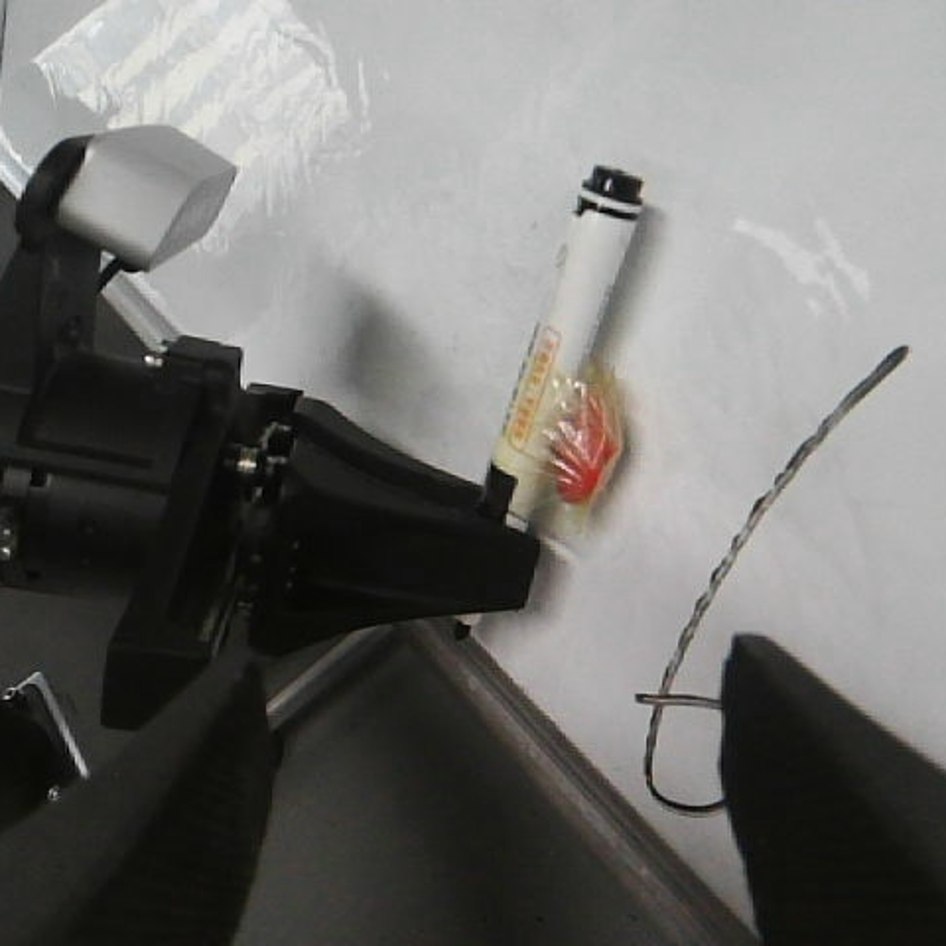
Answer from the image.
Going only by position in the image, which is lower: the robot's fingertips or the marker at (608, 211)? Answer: The robot's fingertips
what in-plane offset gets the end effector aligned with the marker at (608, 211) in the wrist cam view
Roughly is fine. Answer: 0.03 meters to the right, 0.04 meters up
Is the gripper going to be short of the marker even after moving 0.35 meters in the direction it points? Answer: No
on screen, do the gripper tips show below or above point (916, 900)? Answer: Above
